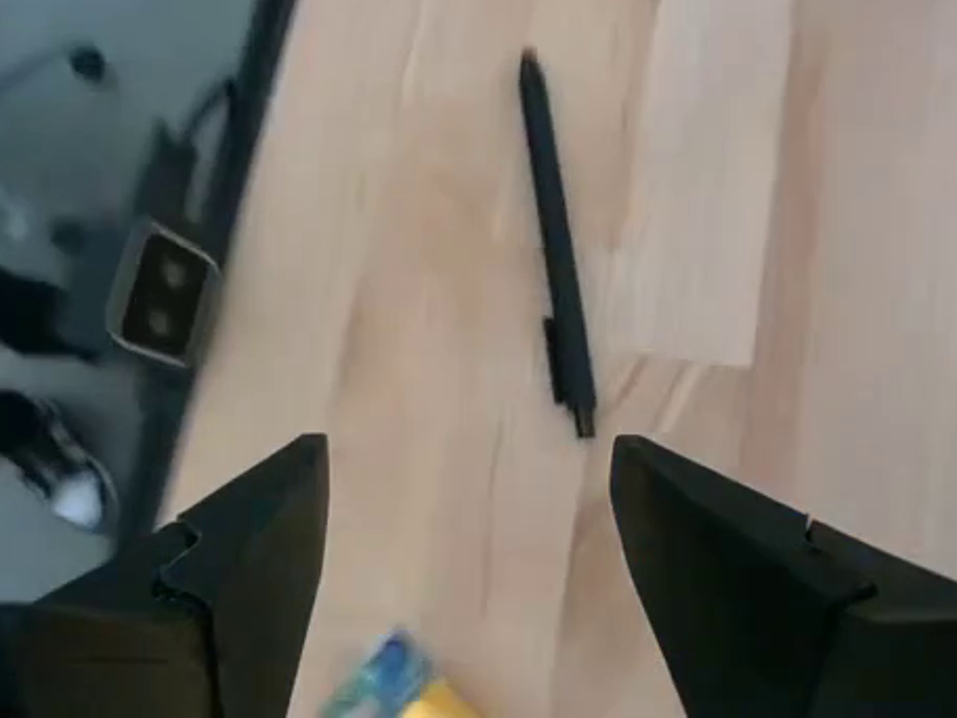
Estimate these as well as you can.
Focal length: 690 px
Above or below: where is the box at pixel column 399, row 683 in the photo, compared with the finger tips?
Below
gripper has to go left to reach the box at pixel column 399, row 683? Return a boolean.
True
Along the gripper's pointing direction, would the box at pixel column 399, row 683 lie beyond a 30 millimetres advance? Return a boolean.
True
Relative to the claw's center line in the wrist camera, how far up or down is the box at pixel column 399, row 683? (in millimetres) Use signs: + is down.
122
